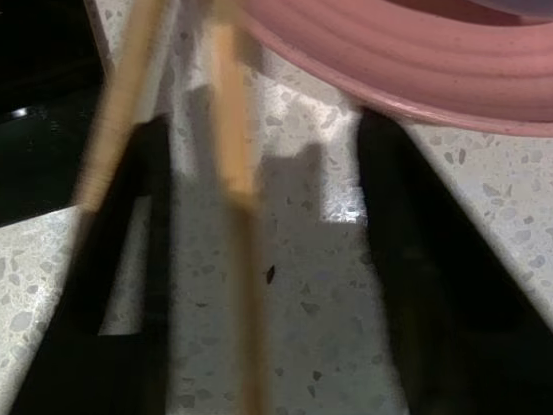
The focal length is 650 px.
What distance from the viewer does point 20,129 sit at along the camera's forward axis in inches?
5.69

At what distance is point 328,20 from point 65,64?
0.061 m

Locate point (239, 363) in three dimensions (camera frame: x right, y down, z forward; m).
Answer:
(-0.010, 0.038, 0.160)

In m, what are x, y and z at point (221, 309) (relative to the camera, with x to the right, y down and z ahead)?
(-0.014, 0.025, 0.159)

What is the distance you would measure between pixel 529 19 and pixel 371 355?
0.285 ft

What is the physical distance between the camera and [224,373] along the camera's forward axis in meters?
0.160

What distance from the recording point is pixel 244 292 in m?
0.159

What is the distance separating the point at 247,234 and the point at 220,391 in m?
0.039

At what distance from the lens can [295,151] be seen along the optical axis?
0.523 ft

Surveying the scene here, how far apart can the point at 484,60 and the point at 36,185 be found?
10.5cm

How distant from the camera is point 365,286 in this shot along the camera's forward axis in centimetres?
16.3

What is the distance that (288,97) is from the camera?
15.9cm

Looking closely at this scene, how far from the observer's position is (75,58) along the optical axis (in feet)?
0.476

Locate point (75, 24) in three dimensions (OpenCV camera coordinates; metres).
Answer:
(-0.047, -0.043, 0.145)

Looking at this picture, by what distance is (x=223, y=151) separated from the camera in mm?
153

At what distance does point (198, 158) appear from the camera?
157 mm

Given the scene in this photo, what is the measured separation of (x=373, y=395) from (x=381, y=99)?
0.075 m

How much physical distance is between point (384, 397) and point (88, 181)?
0.088m
